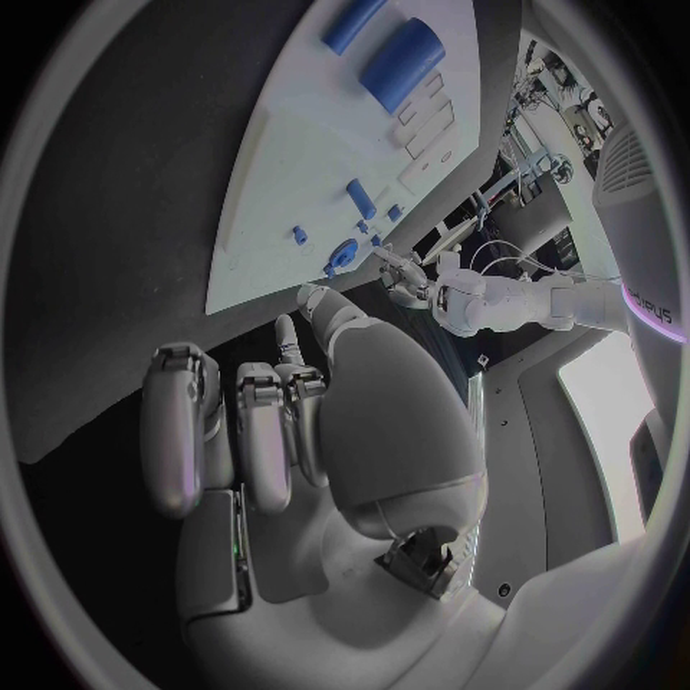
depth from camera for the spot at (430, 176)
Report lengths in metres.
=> That's 0.271 metres.
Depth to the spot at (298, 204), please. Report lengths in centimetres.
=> That's 16.3 centimetres.
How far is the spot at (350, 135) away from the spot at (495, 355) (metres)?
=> That's roughly 3.229 metres.
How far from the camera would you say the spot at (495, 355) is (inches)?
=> Maybe 92.7 inches.
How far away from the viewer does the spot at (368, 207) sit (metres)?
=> Roughly 0.177 metres from the viewpoint.
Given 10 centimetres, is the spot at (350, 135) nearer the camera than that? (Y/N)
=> N
